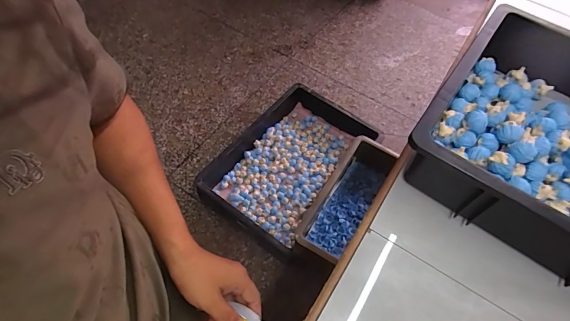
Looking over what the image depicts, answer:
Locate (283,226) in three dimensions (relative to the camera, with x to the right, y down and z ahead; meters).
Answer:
(-0.004, 0.217, 1.145)

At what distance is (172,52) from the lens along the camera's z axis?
1556 mm

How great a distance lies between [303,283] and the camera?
1092mm

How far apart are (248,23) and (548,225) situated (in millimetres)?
1575

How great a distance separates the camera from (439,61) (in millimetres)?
1649

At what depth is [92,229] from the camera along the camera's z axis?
275mm

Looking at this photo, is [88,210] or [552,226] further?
[552,226]

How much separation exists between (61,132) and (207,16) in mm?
1673

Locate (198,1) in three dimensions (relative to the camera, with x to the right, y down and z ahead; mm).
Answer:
(-441, -811, 1800)

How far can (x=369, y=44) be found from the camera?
1.677 meters

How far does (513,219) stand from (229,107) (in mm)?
1188

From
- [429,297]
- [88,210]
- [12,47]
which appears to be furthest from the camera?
[429,297]

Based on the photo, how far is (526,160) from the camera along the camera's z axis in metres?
0.413

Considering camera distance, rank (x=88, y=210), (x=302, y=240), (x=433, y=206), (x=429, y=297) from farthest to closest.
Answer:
1. (x=302, y=240)
2. (x=433, y=206)
3. (x=429, y=297)
4. (x=88, y=210)

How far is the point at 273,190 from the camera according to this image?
1.216 meters

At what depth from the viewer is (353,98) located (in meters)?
1.495

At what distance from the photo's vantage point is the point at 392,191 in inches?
16.95

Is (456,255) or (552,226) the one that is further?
(456,255)

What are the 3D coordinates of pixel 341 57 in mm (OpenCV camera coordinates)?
(261, -474, 1620)

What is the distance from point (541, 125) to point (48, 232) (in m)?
0.537

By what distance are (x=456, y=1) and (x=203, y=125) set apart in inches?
62.59

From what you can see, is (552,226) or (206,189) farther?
(206,189)

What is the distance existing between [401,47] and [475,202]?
1473 mm
